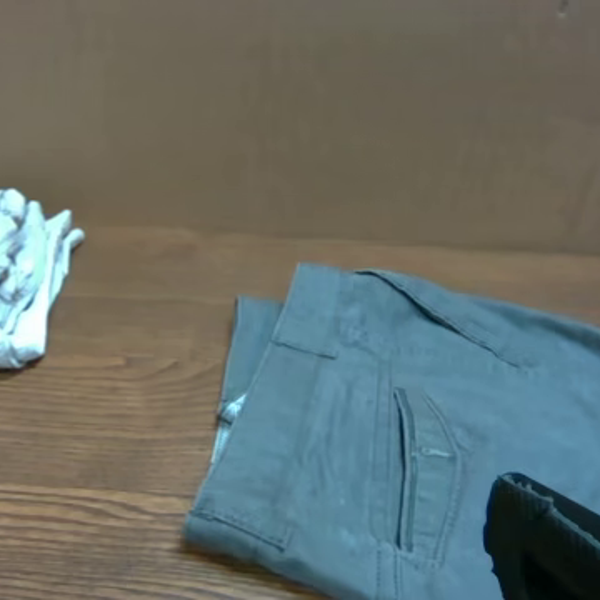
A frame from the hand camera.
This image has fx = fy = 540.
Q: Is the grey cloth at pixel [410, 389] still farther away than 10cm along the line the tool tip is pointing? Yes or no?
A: Yes.
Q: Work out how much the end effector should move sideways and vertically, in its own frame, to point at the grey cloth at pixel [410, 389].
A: Move the gripper 12.1cm to the right and 14.5cm down.
